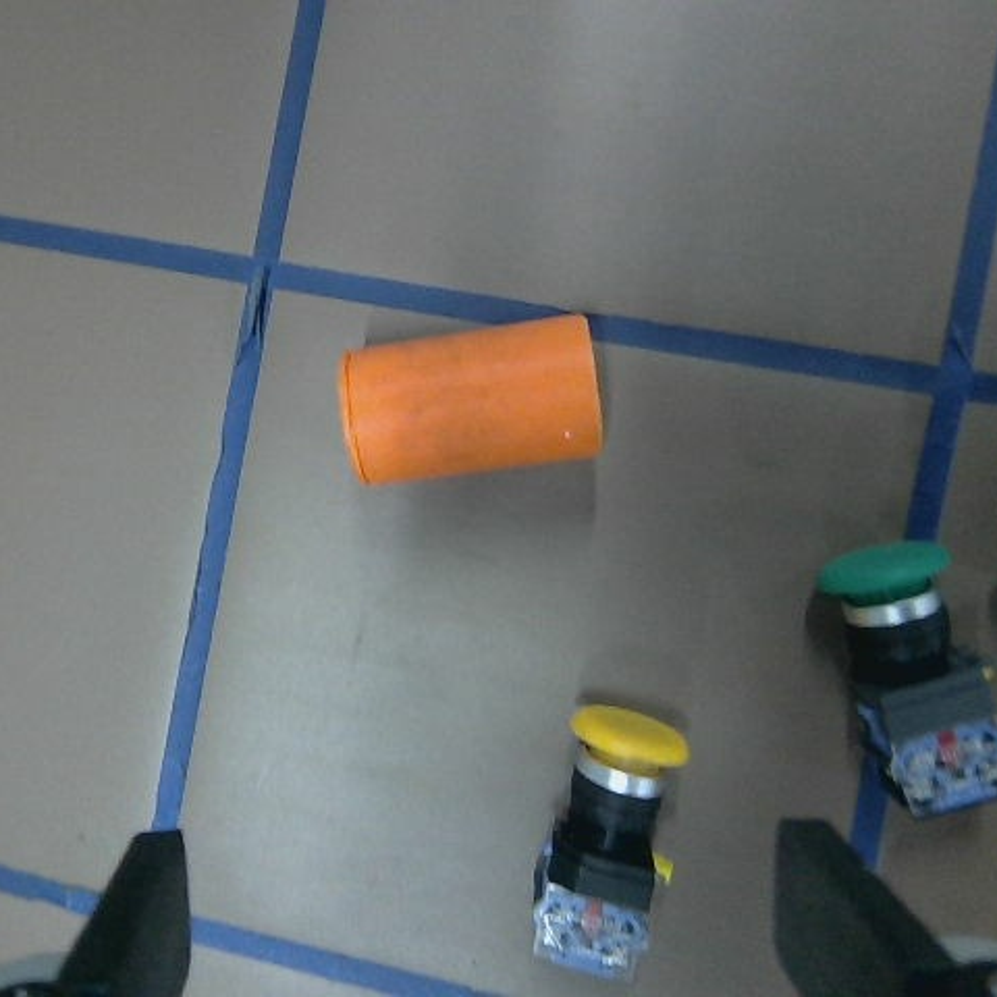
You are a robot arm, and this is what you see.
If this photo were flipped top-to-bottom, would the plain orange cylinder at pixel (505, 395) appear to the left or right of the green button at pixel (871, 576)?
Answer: left
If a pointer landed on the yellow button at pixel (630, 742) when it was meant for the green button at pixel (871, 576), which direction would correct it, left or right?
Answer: right
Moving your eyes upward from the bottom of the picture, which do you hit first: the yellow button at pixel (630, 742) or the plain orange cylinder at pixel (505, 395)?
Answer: the yellow button
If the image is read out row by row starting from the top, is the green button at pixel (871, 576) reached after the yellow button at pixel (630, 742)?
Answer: no
